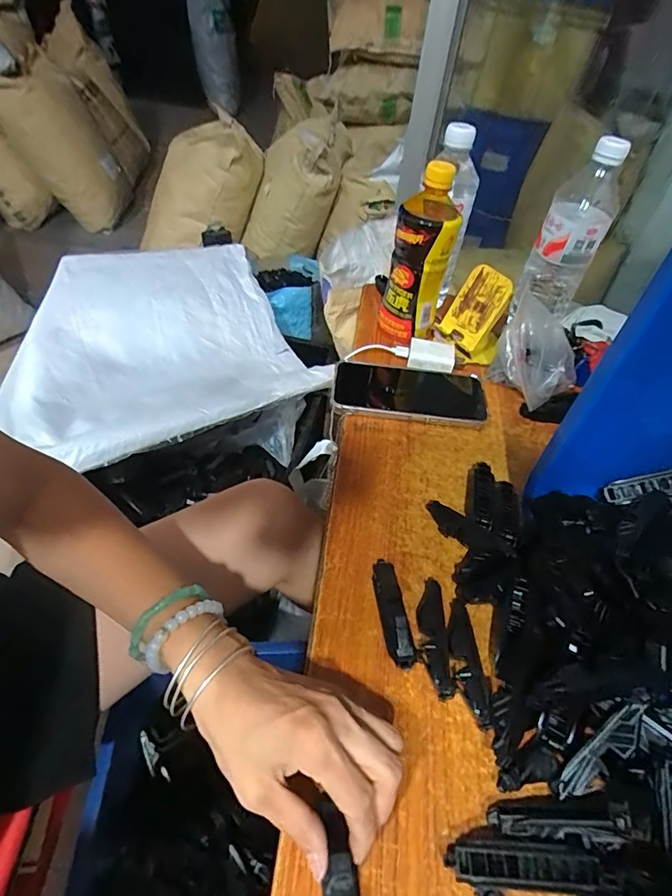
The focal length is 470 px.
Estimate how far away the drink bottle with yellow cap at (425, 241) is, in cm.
54.4
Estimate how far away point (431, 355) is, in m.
0.55
